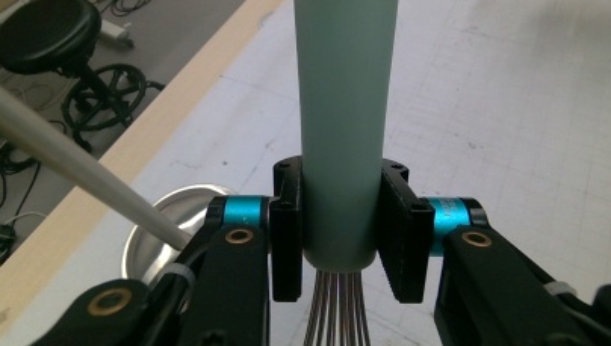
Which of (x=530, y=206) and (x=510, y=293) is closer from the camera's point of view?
(x=510, y=293)

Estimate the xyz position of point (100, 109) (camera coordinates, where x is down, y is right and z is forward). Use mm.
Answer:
(-245, -789, 1253)

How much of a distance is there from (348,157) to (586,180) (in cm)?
36.4

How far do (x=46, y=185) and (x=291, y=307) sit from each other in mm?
1385

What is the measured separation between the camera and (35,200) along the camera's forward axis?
1.23 m

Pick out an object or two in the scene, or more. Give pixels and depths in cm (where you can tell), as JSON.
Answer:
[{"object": "wires", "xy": [341, 312]}, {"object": "green handle", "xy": [345, 124], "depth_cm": 8.3}]

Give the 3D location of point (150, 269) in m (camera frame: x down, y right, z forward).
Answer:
(0.097, -0.155, 0.329)

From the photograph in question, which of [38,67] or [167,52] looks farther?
[167,52]

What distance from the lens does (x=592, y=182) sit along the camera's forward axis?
0.33m

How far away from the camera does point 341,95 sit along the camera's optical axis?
79 mm

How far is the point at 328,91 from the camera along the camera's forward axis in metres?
0.08

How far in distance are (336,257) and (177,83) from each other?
0.45 m

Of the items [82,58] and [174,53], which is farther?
[174,53]

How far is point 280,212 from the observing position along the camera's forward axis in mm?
78

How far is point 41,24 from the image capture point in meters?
0.96

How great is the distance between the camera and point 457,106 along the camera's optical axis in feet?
1.28

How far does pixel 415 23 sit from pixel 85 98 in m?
1.33

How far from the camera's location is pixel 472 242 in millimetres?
69
